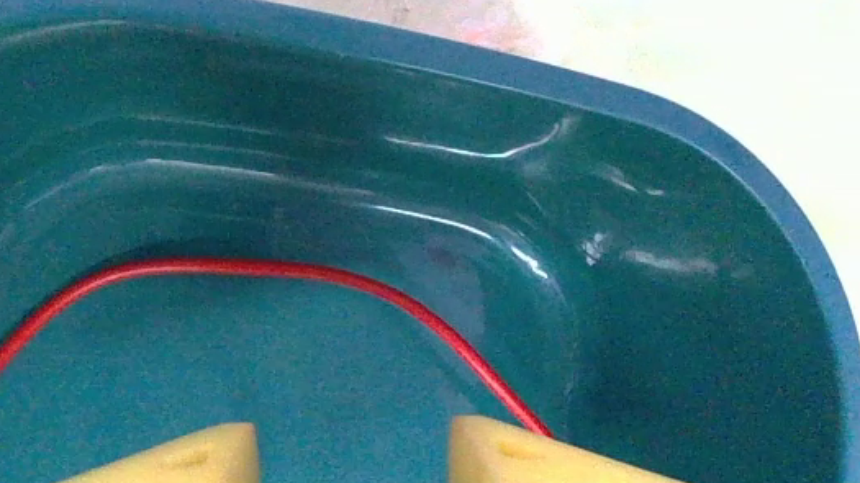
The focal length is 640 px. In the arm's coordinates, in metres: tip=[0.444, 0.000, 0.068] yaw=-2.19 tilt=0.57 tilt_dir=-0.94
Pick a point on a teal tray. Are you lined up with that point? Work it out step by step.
Teal tray: pixel (665, 184)
Where the gripper would land: (307, 387)
Gap right in the picture ≈ 0.055 m
Gap up in the picture ≈ 0.039 m
Picture right, in the arm's axes = (cos(yaw), sin(yaw)) = (cos(-2.19), sin(-2.19)) = (-0.580, -0.814)
Picture up, in the arm's axes = (-sin(yaw), cos(yaw)) = (0.814, -0.580)
Move = gap right × picture right + gap up × picture up = 0.055 × (-0.580, -0.814) + 0.039 × (0.814, -0.580) = (0.000, -0.067) m
Goal = tip + move = (0.444, 0.000) + (0.000, -0.067) = (0.444, -0.067) m
Distance to move = √(0.000² + (-0.067)²) = 0.067 m
Lined up (within 0.02 m)? 0.067 ≥ 0.02, so no
